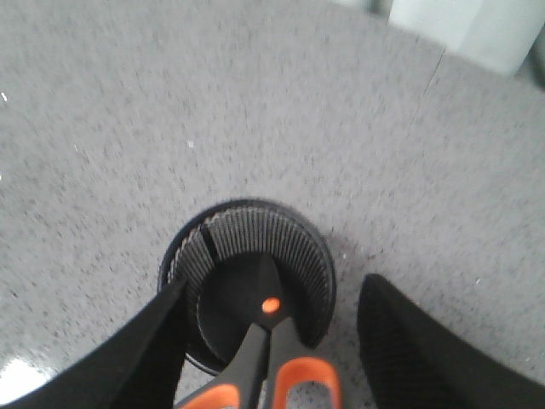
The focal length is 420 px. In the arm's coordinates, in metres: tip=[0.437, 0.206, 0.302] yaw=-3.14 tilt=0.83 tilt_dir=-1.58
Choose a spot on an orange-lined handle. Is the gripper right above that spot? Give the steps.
Orange-lined handle: at (305, 368)
Where the gripper would land: (277, 329)
Offset right in the picture ≈ 0.008 m
Offset up in the picture ≈ -0.014 m
Picture right, in the arm's axes = (cos(yaw), sin(yaw)) = (cos(-3.14), sin(-3.14)) = (-1.000, -0.002)
Picture up, in the arm's axes = (-sin(yaw), cos(yaw)) = (0.002, -1.000)
Move = offset right × picture right + offset up × picture up = 0.008 × (-1.000, -0.002) + (-0.014) × (0.002, -1.000) = (-0.008, 0.014) m
Goal = tip + move = (0.437, 0.206) + (-0.008, 0.014) = (0.429, 0.220) m
Length of the move = √((-0.008)² + 0.014²) = 0.016 m
Lined up (within 0.02 m)? 0.016 < 0.02, so yes
